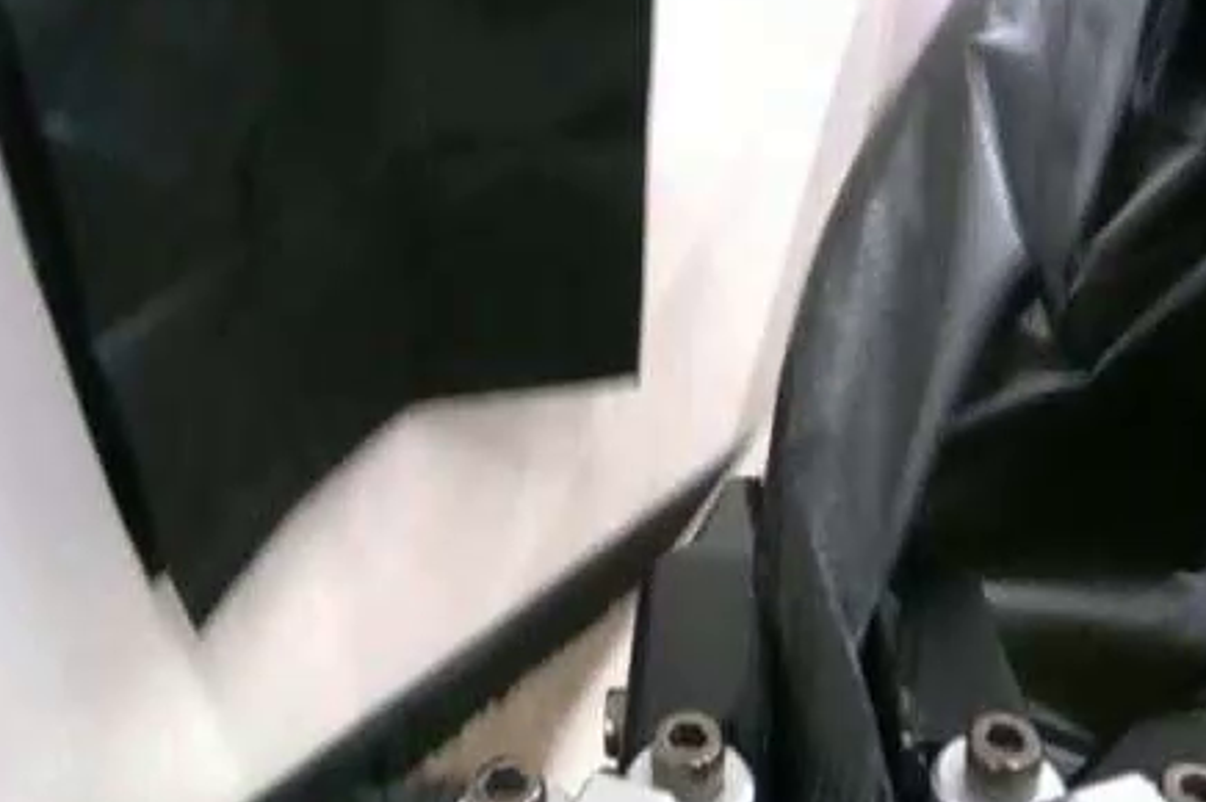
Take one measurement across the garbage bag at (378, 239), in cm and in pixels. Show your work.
Physical size ~ 28.3 cm
Edge pixels: (31, 239), (640, 239)
Apparent size = 640 - 31 = 609 px
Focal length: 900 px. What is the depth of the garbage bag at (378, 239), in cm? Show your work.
Depth = focal length * physical size / apparent size = 900 * 28.3 / 609 = 41.8 cm
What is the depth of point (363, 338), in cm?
44.9
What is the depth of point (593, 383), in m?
0.545
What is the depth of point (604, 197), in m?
0.496
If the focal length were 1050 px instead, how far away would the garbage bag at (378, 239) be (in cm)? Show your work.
Depth = focal length * physical size / apparent size = 1050 * 28.3 / 609 = 48.8 cm
